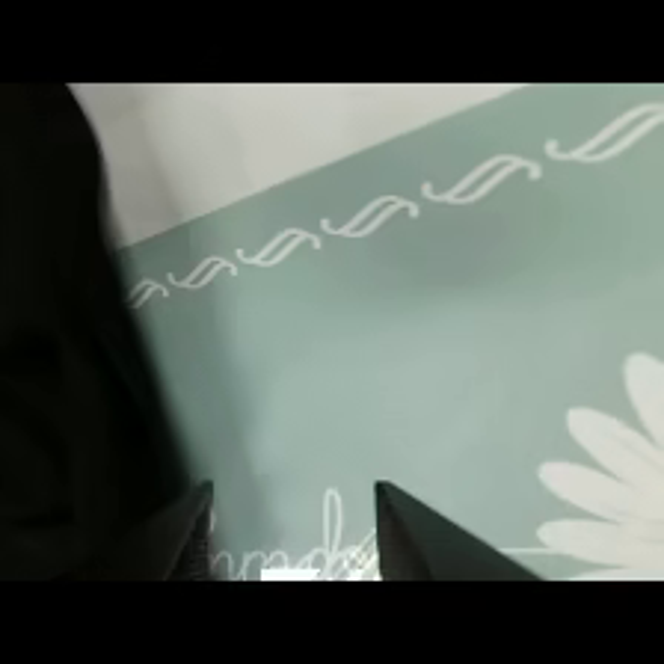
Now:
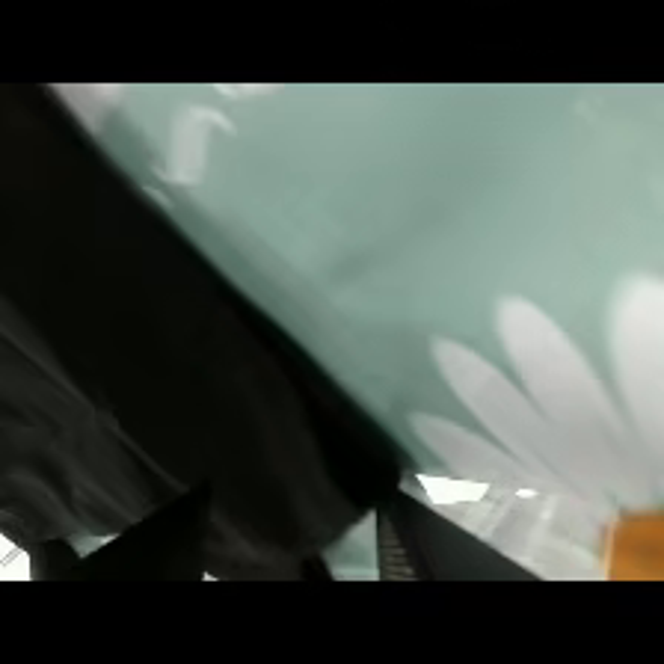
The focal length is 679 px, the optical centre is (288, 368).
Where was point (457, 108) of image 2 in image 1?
out of view
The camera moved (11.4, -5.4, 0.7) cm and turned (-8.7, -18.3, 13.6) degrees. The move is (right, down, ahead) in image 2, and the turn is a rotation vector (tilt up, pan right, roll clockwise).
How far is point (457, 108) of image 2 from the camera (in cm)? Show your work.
In image 1: out of view, so can't triangulate
Depth ≈ 11.2 cm
